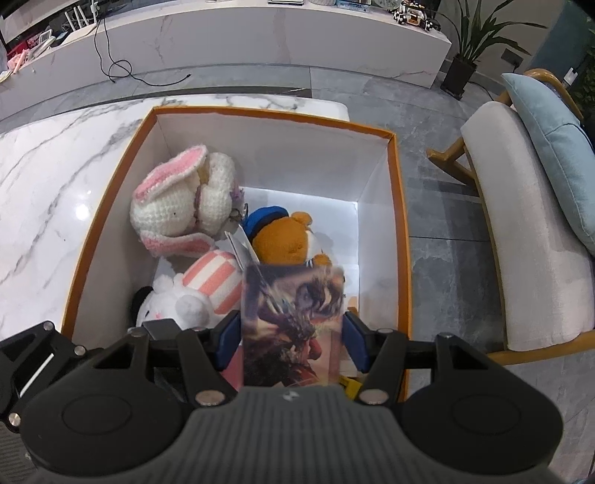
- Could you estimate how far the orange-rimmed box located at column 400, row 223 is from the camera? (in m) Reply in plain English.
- 0.183 metres, roughly.
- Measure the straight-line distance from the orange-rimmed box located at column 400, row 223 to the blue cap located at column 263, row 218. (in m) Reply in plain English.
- Straight line: 0.115 metres.
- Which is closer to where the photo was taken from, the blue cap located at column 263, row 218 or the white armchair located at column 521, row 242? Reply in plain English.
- I'd say the blue cap.
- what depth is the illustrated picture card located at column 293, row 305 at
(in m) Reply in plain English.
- I'd say 0.126 metres.
